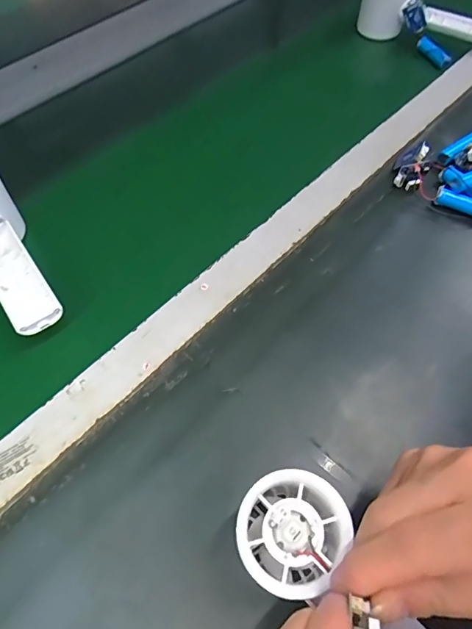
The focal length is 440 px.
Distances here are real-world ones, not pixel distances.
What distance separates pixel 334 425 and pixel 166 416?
0.115 m

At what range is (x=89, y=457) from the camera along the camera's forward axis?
0.283 meters

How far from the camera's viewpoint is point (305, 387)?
1.027 ft

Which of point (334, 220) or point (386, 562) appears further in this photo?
point (334, 220)

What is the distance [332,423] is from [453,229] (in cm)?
22.3

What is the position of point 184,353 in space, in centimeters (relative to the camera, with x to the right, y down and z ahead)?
(-3.8, 2.9, 32.2)

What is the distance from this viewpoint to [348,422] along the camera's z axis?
0.984 ft

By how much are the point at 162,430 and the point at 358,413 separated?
0.135 metres

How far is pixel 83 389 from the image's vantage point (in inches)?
12.13

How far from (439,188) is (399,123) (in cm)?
10.3

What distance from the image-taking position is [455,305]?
0.353 meters

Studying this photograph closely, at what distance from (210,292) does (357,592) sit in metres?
0.227

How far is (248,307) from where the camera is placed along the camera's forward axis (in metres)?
0.342

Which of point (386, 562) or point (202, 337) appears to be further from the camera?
point (202, 337)

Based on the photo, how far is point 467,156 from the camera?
41.1cm

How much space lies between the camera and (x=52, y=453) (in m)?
0.285

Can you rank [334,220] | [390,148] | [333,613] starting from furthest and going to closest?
1. [390,148]
2. [334,220]
3. [333,613]

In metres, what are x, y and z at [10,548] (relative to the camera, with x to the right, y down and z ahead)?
(-0.132, 0.137, 0.256)

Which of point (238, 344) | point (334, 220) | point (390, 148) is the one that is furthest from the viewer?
point (390, 148)

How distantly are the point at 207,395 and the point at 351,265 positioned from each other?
0.164 metres

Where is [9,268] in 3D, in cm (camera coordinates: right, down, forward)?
(-17.8, -3.6, 34.3)

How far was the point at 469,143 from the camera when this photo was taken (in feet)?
1.366

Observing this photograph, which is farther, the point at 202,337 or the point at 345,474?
the point at 202,337
